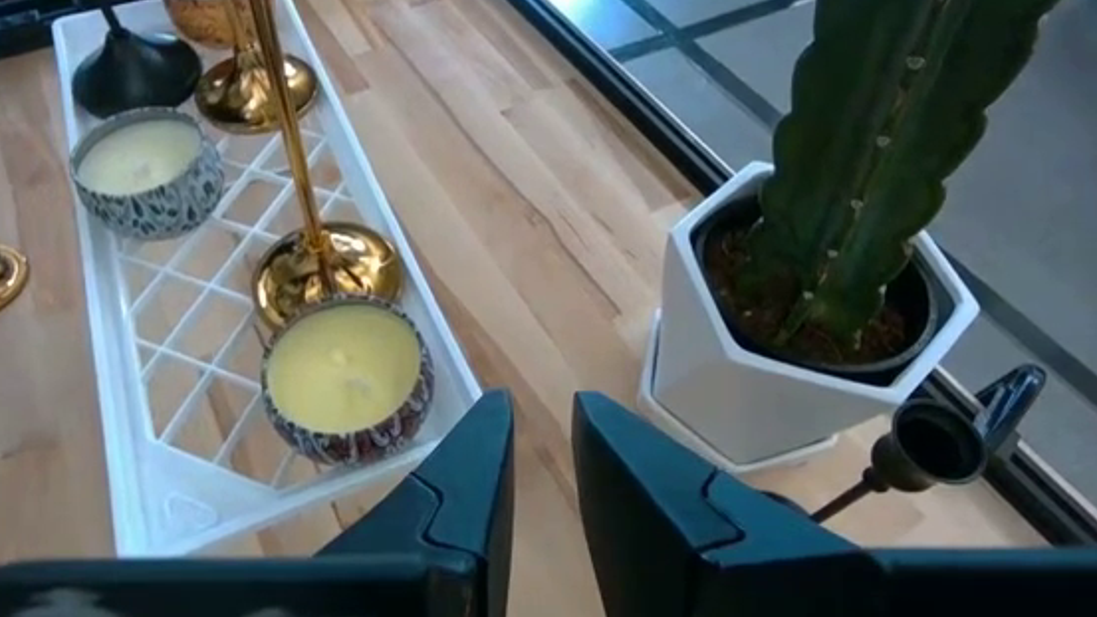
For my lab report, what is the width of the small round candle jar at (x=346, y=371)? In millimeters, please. Around 61 mm.
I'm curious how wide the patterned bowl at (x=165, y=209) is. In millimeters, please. Around 59 mm.
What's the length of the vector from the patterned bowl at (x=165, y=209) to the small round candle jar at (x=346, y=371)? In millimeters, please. Around 123 mm.
